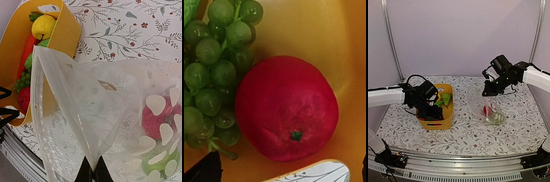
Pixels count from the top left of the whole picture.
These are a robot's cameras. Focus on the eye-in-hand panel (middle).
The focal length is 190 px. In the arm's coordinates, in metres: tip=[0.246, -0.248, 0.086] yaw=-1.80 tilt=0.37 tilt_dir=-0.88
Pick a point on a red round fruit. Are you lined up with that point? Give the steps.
Red round fruit: at (287, 106)
Going straight down, the gripper lands at: (287, 150)
Offset right in the image ≈ 0.000 m
Offset up in the image ≈ 0.029 m
Image right, in the arm's axes = (cos(yaw), sin(yaw)) = (cos(-1.80), sin(-1.80)) = (-0.227, -0.974)
Image up, in the arm's axes = (-sin(yaw), cos(yaw)) = (0.974, -0.227)
Move = offset right * image right + offset up * image up = 0.000 * (-0.227, -0.974) + 0.029 * (0.974, -0.227) = (0.028, -0.007) m
New position = tip + move = (0.246, -0.248) + (0.028, -0.007) = (0.274, -0.255) m
Distance to move = sqrt(0.028^2 + (-0.007)^2) = 0.029 m
Lined up (within 0.02 m)? 0.029 >= 0.02, so no
